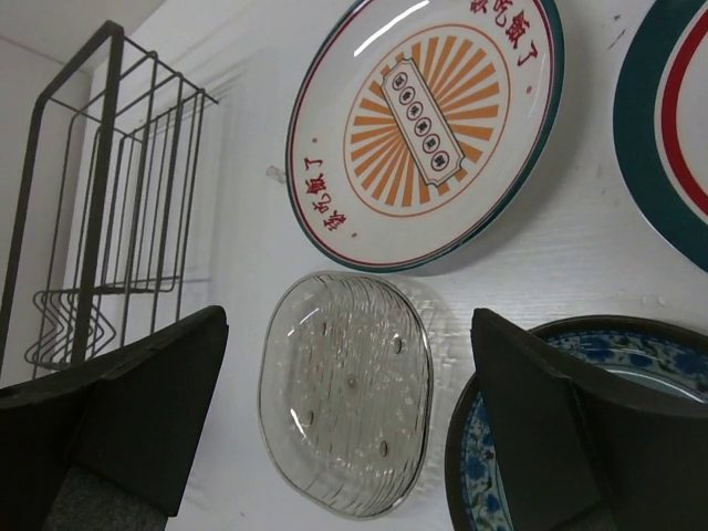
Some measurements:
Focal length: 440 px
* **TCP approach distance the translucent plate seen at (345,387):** 1.6 in.
